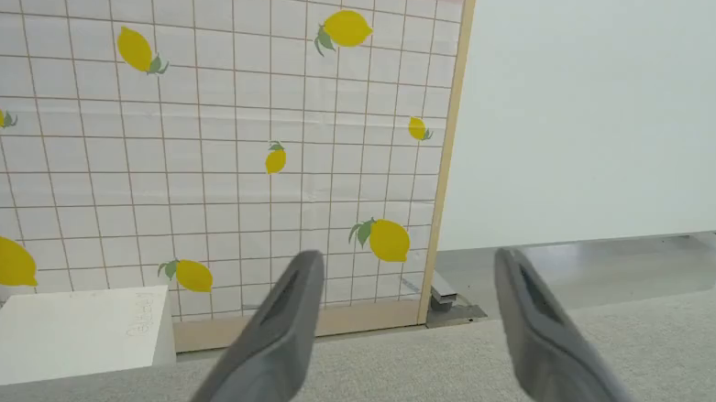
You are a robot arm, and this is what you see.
- point (x=435, y=109) z-depth: 77.1 centimeters
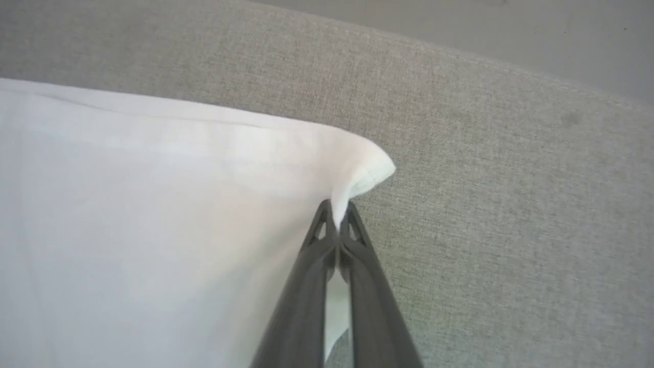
- point (x=140, y=324) z-depth: 13.0 centimeters
